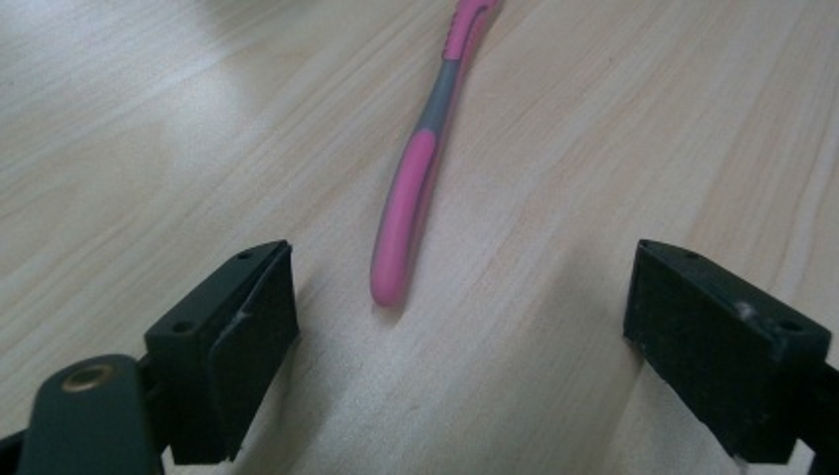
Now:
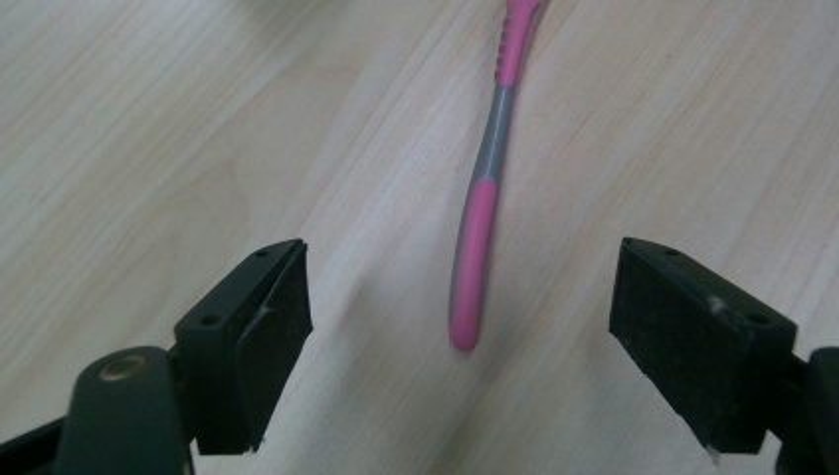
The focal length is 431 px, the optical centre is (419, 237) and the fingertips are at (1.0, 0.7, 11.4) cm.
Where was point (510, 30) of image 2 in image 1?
[457, 19]
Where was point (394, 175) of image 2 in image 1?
[332, 140]
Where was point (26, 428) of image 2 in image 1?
out of view
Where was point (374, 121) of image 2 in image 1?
[319, 95]
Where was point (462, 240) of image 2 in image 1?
[394, 186]
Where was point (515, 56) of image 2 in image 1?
[461, 37]
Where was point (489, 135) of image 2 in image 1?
[433, 95]
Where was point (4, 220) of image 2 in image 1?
out of view
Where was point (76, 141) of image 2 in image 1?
out of view
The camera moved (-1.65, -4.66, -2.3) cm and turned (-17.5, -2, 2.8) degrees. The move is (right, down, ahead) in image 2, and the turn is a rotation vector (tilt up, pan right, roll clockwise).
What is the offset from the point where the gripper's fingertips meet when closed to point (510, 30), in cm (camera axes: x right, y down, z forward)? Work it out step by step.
Same point in image 1: (457, 19)
Lens distortion: small
Without the rotation = (457, 19) rotated by (17.5, 2, -2.8) degrees = (467, -188)
Shift in y = -188 - 30 = -218 px
Pixels from centre = -188 - 237 = -425 px
Depth = (focal length * move down - pixels from centre * move ahead) / shift = (431 * (-4.66) - (-425) * (-2.3)) / (-218) = (-2008.46 - 977.5) / (-218) = -2985.96 / (-218) = 13.7 cm
Right of the camera = (x - centre x) * depth / focal length = (510 - 419) * 13.7 / 431 = 2.9 cm
Down from the camera = (y - centre y) * depth / focal length = (30 - 237) * 13.7 / 431 = -6.6 cm
Offset = (right, down, depth) - fingertips = (2.9, -6.6, 13.7) - (1.0, 0.7, 11.4) = (1.9, -7.3, 2.3) cm
Between the fingers? no
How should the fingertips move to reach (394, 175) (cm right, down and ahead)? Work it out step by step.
Same point in image 1: (332, 140)
Lens distortion: small
Without the rotation = (332, 140) rotated by (17.5, 2, -2.8) degrees = (329, -7)
Shift in y = -7 - 175 = -182 px
Pixels from centre = -7 - 237 = -244 px
Depth = (focal length * move down - pixels from centre * move ahead) / shift = (431 * (-4.66) - (-244) * (-2.3)) / (-182) = (-2008.46 - 561.2) / (-182) = -2569.66 / (-182) = 14.1 cm
Right of the camera = (x - centre x) * depth / focal length = (394 - 419) * 14.1 / 431 = -0.8 cm
Down from the camera = (y - centre y) * depth / focal length = (175 - 237) * 14.1 / 431 = -2.0 cm
Offset = (right, down, depth) - fingertips = (-0.8, -2.0, 14.1) - (1.0, 0.7, 11.4) = (-1.8, -2.7, 2.7) cm
Between the fingers? no
